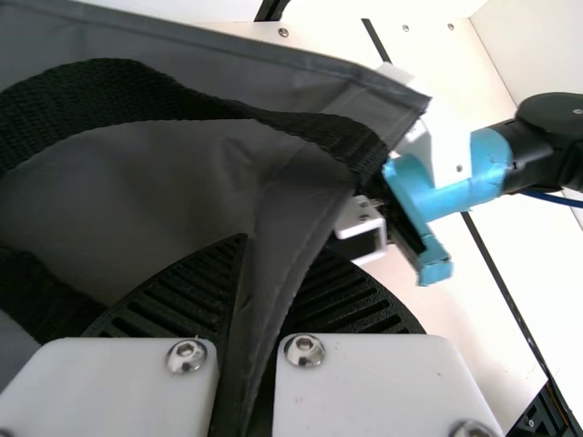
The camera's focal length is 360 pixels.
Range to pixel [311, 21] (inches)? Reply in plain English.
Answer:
Along the camera's viewing axis, pixel [311, 21] is 19.4 in out.
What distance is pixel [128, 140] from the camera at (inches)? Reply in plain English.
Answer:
The camera sees pixel [128, 140] at a depth of 11.2 in.
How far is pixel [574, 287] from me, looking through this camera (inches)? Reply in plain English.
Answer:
The distance between the lens and pixel [574, 287] is 23.5 in.
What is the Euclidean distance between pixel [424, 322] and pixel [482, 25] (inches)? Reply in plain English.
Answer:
Straight-line distance, pixel [424, 322] to pixel [482, 25]: 24.2 in.
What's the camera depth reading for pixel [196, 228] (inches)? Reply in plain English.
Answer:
The distance between the lens and pixel [196, 228] is 11.1 in.
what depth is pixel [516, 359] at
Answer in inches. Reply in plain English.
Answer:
Pixel [516, 359] is at a depth of 18.9 in.
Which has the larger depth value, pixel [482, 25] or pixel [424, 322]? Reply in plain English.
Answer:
Of pixel [482, 25] and pixel [424, 322], the more remote from the camera is pixel [482, 25].
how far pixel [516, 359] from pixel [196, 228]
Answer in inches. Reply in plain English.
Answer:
Going straight from pixel [516, 359] to pixel [196, 228] covers 18.5 in.
